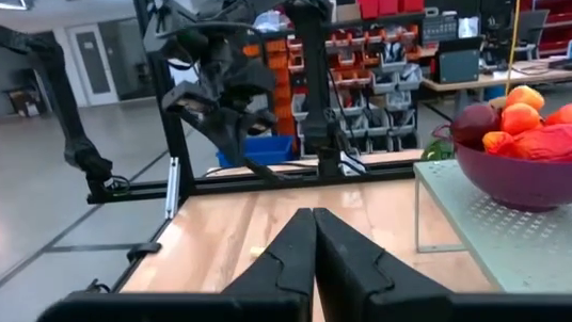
point x=351, y=4 z distance from camera (feet) ... 7
point x=91, y=84 ↔ point x=351, y=4 distance (feet) ... 13
sensor-to-point x=543, y=200 distance (feet) ... 1
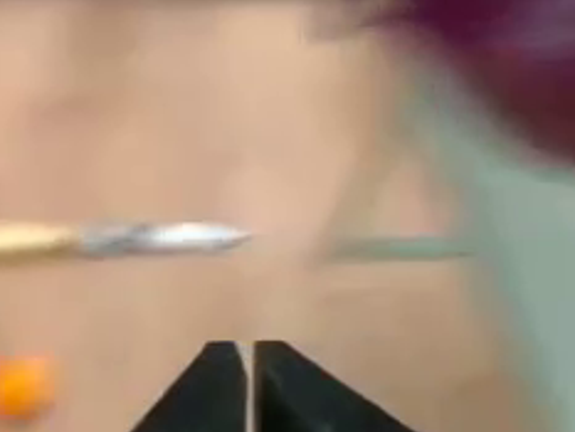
point x=243, y=169 z distance from camera (feet) ... 2
